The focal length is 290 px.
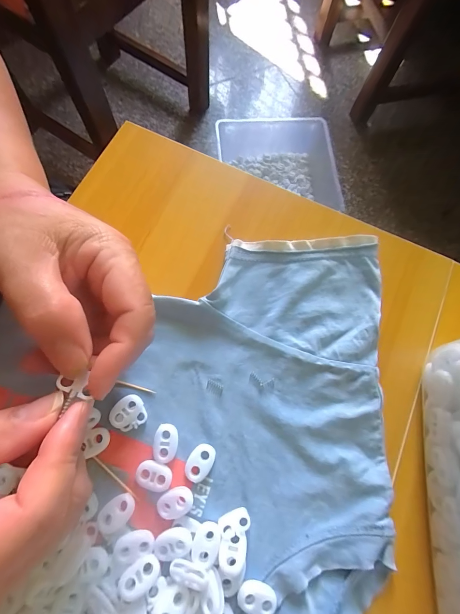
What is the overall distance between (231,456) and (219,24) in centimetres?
149.4

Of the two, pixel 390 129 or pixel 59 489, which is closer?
pixel 59 489

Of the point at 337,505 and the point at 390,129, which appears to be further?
the point at 390,129

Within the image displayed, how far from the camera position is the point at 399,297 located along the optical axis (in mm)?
237

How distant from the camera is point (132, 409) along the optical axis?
187mm

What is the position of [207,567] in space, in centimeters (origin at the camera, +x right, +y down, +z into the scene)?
(-1.3, 14.5, 16.3)

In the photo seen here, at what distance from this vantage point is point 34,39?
1.677 feet

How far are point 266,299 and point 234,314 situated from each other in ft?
0.09

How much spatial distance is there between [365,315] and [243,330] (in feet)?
0.29

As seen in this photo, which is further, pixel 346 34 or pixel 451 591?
pixel 346 34

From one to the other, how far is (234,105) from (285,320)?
1.03 metres

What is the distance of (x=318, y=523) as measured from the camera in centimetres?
17.9

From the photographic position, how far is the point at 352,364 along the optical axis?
20.0cm

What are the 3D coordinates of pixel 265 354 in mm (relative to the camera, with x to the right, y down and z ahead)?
(25, 33, 204)

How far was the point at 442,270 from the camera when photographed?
22.1 cm

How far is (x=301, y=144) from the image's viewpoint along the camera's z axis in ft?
2.75

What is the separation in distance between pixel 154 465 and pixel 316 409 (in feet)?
0.36

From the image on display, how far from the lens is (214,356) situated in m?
0.20

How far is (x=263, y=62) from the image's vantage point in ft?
3.40

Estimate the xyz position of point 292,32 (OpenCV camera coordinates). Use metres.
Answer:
(0.229, -1.012, 1.073)

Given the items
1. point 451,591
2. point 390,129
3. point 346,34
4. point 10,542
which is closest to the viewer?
point 10,542

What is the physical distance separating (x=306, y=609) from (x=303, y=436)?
9.0 centimetres

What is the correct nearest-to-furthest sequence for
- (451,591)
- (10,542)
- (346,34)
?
(10,542)
(451,591)
(346,34)
